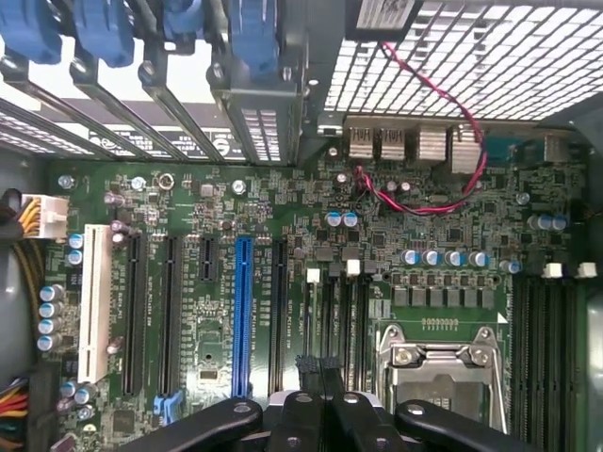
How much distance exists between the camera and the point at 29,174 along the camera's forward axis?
0.678 ft

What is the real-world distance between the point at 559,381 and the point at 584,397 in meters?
0.019

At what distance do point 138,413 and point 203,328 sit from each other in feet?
0.203

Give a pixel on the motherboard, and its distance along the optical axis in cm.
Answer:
(218, 202), 21.8 cm

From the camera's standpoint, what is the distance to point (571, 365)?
22.0 centimetres

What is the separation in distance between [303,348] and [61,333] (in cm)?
14.0

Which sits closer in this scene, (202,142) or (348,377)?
(202,142)

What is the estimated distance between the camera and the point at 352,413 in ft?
0.320

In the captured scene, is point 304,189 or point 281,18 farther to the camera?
point 304,189

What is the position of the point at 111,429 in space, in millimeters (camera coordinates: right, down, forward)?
(-109, 115, 211)

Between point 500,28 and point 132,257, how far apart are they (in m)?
0.197

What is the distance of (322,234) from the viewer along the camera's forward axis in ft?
0.718

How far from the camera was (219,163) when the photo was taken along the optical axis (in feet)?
0.711

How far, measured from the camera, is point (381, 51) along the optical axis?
123mm

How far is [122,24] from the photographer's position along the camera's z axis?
0.098 m

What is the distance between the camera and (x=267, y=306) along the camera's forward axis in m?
0.217

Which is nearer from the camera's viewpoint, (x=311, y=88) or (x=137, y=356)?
(x=311, y=88)

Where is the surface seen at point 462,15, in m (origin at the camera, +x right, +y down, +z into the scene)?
(0.045, -0.060, 0.102)
